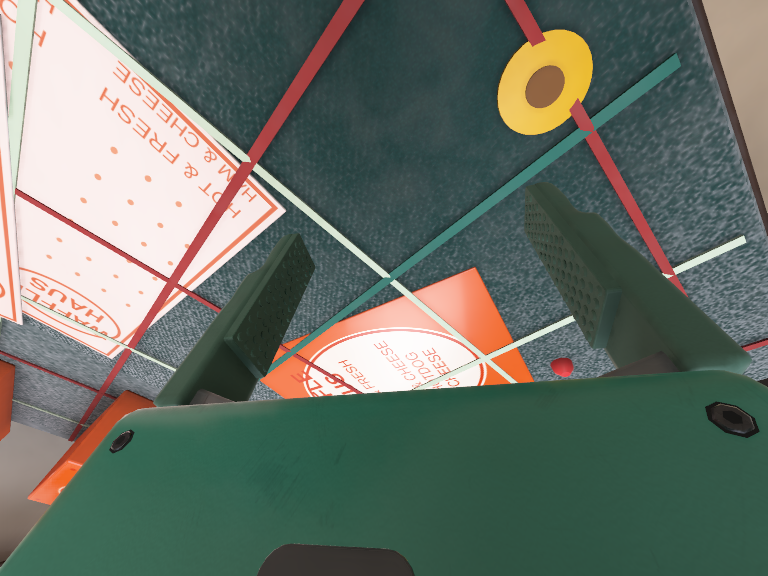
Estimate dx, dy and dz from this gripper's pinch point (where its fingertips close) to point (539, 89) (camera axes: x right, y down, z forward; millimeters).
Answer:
(102, -118, 74)

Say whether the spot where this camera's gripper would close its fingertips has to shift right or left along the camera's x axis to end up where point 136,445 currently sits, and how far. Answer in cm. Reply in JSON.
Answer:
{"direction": "left", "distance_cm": 5.7}

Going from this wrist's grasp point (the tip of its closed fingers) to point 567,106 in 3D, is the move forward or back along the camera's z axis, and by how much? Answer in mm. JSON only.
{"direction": "forward", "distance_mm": 81}

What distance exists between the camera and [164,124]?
259 millimetres

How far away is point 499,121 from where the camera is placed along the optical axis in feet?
0.784

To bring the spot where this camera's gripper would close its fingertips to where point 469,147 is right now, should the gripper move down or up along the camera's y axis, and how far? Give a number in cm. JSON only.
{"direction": "up", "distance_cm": 9.2}

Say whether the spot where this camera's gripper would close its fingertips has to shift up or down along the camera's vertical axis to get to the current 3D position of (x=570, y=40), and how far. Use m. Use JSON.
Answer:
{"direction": "up", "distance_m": 0.140}

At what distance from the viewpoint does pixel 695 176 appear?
0.827 ft

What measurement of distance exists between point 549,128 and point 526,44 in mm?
61

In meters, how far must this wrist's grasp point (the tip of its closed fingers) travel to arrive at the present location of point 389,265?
0.194

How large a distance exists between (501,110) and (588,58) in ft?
0.198

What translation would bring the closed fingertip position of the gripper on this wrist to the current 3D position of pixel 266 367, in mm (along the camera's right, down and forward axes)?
(-54, 56, -35)

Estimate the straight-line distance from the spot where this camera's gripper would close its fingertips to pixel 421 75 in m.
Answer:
0.157

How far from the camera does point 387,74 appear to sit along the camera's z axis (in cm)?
22.6

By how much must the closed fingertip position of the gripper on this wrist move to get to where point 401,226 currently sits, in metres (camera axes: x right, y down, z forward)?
(0.007, -0.036, 0.162)

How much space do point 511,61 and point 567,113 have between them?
59 mm

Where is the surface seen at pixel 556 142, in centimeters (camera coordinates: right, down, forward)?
(14.1, -11.9, 24.5)

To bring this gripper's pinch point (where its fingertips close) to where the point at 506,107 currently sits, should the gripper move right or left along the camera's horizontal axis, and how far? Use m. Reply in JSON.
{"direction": "right", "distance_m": 0.083}

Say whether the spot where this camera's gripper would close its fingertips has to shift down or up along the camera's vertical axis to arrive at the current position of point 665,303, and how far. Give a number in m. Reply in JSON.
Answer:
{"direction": "down", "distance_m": 0.030}

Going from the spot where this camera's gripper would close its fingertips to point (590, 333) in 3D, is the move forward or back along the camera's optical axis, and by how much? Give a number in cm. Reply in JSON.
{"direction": "back", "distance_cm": 6.0}
